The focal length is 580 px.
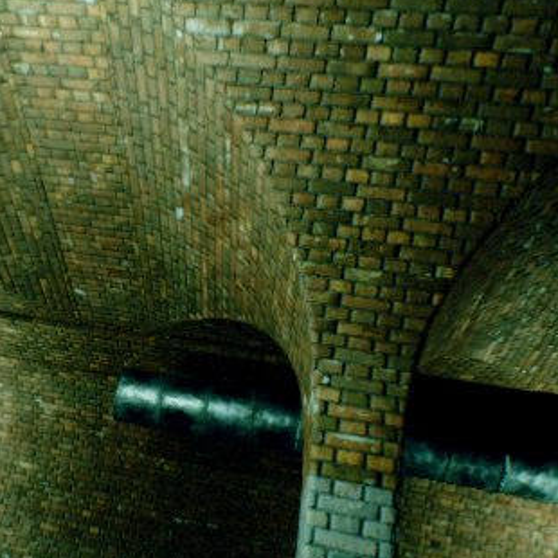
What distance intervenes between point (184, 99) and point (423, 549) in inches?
243

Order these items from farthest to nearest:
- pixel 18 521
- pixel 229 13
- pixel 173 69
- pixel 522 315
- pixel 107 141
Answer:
pixel 18 521, pixel 522 315, pixel 107 141, pixel 173 69, pixel 229 13

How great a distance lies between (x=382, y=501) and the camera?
298 centimetres

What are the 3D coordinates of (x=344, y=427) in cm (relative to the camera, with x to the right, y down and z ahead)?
(35, 84, 325)

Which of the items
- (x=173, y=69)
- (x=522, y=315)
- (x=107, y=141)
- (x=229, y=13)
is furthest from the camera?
(x=522, y=315)

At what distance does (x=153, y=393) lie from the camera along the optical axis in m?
6.05

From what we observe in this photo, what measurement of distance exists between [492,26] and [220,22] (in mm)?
1623

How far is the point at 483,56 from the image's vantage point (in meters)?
3.87

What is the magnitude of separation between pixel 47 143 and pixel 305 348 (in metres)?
2.92

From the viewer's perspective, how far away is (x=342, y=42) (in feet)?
12.7

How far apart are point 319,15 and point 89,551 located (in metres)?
6.80

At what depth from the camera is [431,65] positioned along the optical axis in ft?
12.8

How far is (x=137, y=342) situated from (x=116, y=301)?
60cm

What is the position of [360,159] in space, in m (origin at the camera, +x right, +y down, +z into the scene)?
(0.49, -0.75, 3.96)

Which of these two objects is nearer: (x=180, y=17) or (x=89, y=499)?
(x=180, y=17)

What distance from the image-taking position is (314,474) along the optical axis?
305 centimetres

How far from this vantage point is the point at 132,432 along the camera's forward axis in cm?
750

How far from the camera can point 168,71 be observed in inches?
164

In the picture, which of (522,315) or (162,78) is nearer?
(162,78)

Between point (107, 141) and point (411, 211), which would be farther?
point (107, 141)

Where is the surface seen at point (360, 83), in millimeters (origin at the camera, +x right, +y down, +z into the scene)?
(474, -1209, 3928)

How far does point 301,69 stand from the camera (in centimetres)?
393

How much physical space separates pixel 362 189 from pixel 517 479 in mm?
3659
